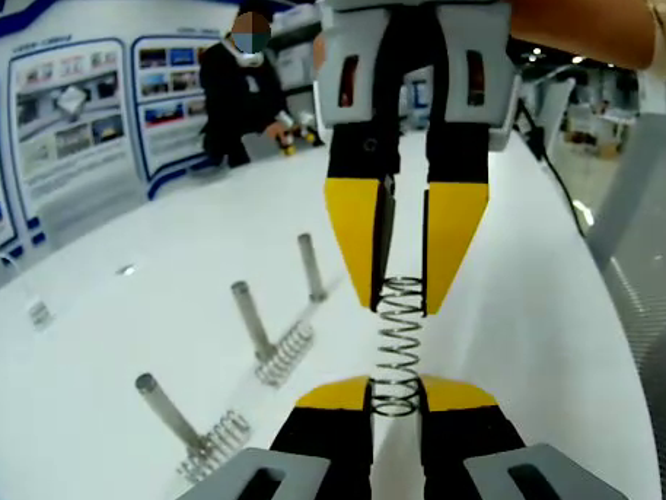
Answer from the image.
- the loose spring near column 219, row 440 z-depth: 15 centimeters
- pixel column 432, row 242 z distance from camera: 10 centimeters
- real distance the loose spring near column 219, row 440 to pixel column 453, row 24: 24 centimeters
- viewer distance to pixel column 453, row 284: 25 centimeters
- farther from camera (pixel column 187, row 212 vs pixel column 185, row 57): Pixel column 185, row 57
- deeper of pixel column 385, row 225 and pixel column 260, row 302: Pixel column 260, row 302
